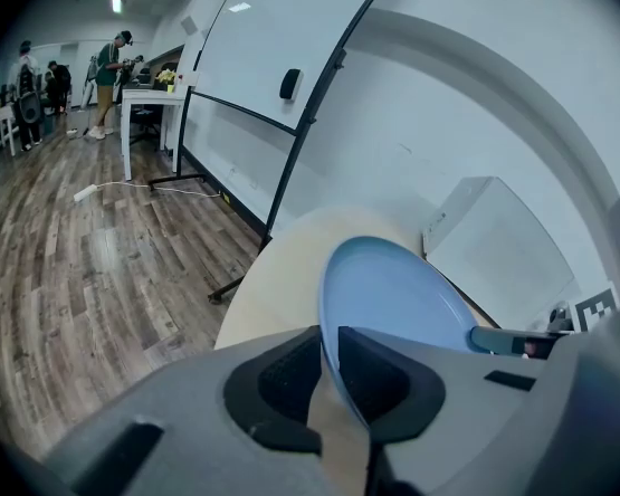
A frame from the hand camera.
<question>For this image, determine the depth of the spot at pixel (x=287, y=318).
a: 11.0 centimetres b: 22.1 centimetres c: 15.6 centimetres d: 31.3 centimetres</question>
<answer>c</answer>
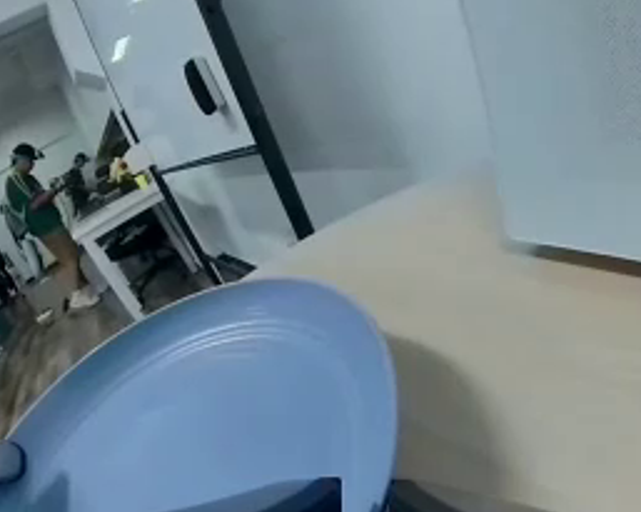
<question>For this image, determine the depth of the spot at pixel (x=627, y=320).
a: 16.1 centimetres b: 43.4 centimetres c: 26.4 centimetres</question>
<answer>a</answer>
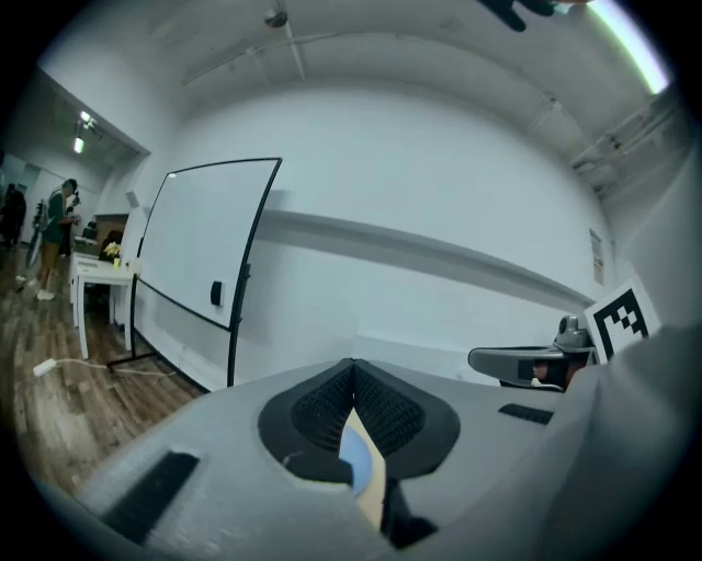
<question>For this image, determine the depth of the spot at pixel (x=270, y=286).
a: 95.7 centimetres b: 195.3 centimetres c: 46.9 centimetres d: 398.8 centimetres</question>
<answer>a</answer>
